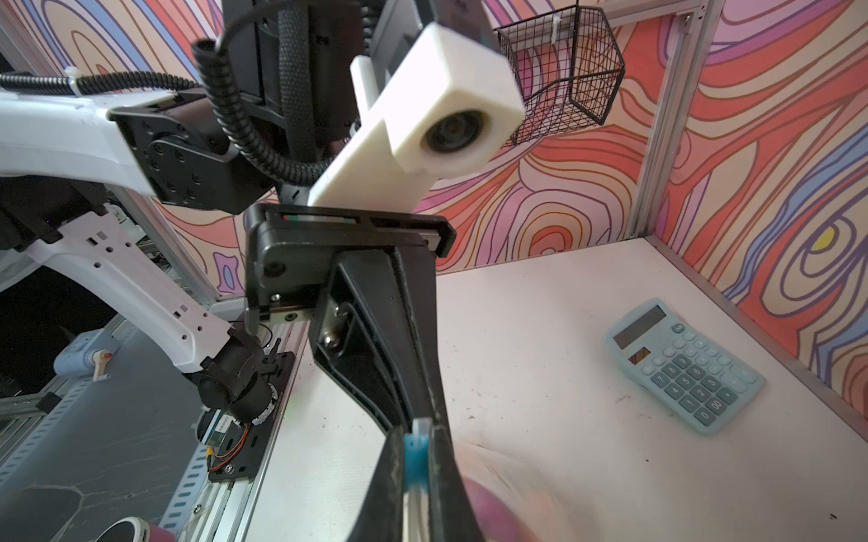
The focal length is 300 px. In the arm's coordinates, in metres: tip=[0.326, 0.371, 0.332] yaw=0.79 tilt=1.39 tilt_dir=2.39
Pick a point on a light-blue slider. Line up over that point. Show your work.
Light-blue slider: pixel (415, 457)
Where the gripper would land: below the image
Offset right in the image ≈ 0.001 m
Offset up in the image ≈ -0.006 m (as if seen from straight overhead; perspective puts the point's pixel above the landing spot)
Image right, in the arm's axes = (cos(yaw), sin(yaw)) = (cos(0.79), sin(0.79)) = (0.704, 0.710)
Image up, in the arm's axes = (-sin(yaw), cos(yaw)) = (-0.710, 0.704)
Move = offset right · image right + offset up · image up = 0.001 · (0.704, 0.710) + (-0.006) · (-0.710, 0.704) = (0.005, -0.004) m
Target = tip + move = (0.326, 0.371) + (0.005, -0.004) = (0.331, 0.367) m
Length of the move = √(0.005² + (-0.004)²) = 0.006 m
Lined up before moving (within 0.02 m)? 0.006 < 0.02, so yes
